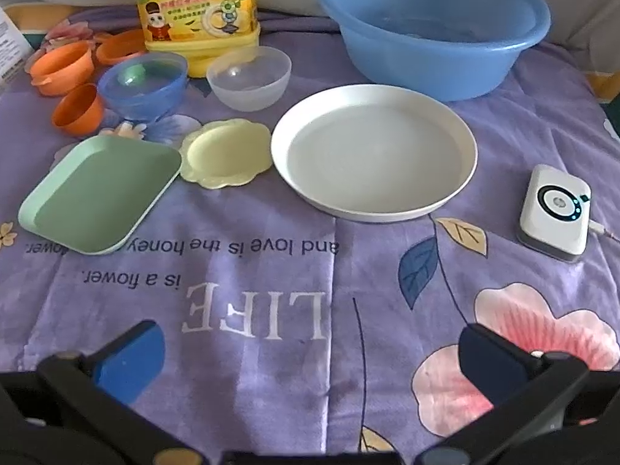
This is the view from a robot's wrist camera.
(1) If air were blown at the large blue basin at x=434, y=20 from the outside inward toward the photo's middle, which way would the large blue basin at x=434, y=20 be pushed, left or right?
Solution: Left.
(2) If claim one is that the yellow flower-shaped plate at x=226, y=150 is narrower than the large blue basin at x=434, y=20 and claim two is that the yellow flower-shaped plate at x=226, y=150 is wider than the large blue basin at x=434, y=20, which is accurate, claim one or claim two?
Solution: Claim one.
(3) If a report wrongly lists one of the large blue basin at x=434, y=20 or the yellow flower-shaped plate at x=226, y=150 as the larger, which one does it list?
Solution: The yellow flower-shaped plate.
